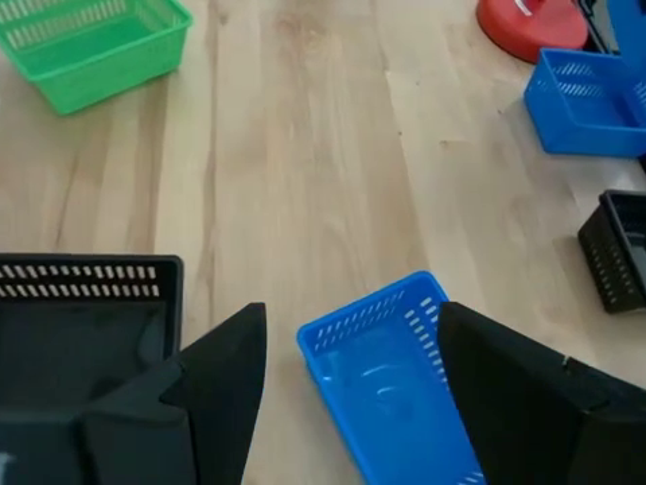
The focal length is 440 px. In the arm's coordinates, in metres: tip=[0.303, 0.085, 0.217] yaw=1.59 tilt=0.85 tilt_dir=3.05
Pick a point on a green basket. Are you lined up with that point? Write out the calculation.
Green basket: pixel (109, 54)
Going straight down, the gripper lands at: (285, 419)
Offset right in the image ≈ -0.160 m
Offset up in the image ≈ 0.275 m
Image right, in the arm's axes = (cos(yaw), sin(yaw)) = (cos(1.59), sin(1.59)) = (-0.019, 1.000)
Image up, in the arm's axes = (-sin(yaw), cos(yaw)) = (-1.000, -0.019)
Move = offset right · image right + offset up · image up = -0.160 · (-0.019, 1.000) + 0.275 · (-1.000, -0.019) = (-0.272, -0.165) m
New position = tip + move = (0.303, 0.085) + (-0.272, -0.165) = (0.031, -0.080) m
Length of the move = √((-0.272)² + (-0.165)²) = 0.318 m
Lined up (within 0.02 m)? 0.318 ≥ 0.02, so no
